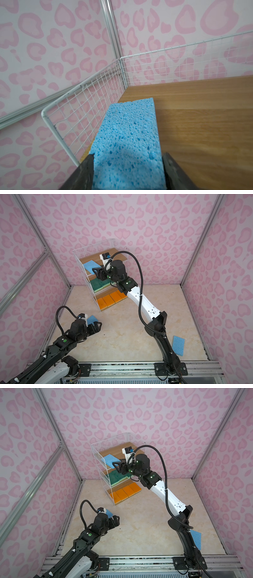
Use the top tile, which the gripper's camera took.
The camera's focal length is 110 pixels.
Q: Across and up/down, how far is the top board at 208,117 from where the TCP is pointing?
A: Right by 10.3 centimetres; up by 0.5 centimetres
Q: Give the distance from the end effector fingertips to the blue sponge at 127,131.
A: Roughly 3.9 centimetres
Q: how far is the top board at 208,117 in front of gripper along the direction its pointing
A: Roughly 4.8 centimetres
